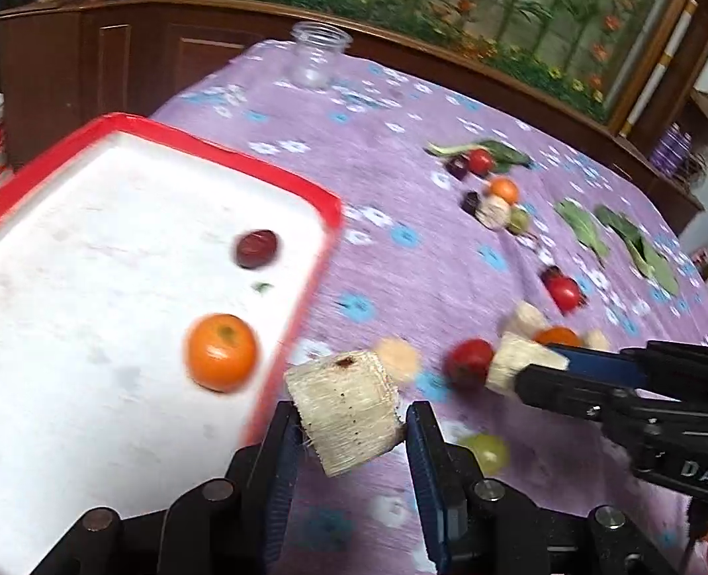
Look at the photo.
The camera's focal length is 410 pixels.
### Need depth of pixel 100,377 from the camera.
around 16.1 cm

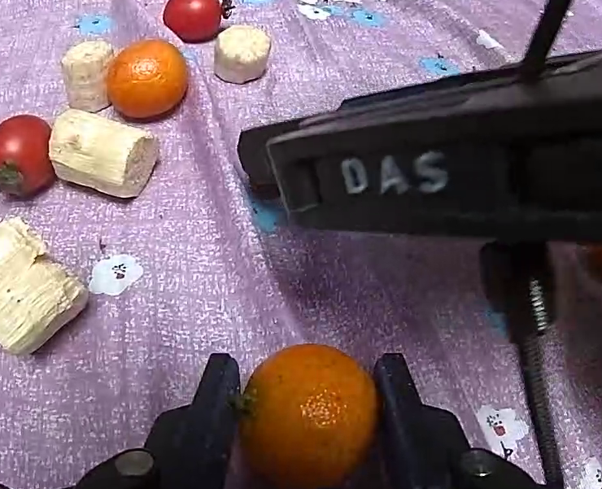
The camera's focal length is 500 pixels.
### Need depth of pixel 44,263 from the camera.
around 12.3 cm

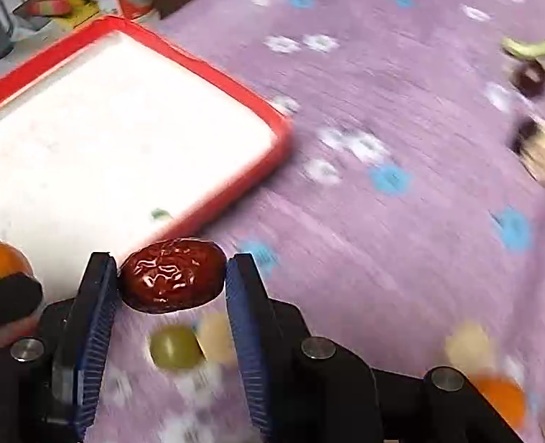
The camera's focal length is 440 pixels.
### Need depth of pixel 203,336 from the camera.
around 20.0 cm

